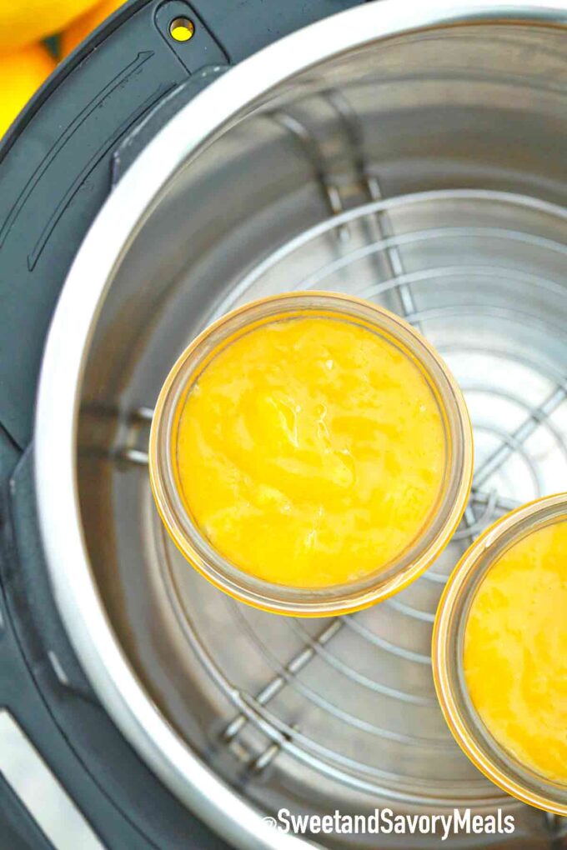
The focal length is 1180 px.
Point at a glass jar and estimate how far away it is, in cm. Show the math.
Location: (384, 572)
Edge pixels: (173, 371), (445, 542)
Size in pixels = √((445 − 173)² + (542 − 371)²) = 321 px
True size ≈ 8.4 cm
Depth = focal length × true size / size in pixels = 1180 × 8.4 / 321 = 30.9 cm
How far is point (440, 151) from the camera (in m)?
0.340
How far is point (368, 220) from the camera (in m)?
0.351
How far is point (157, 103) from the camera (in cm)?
30.8
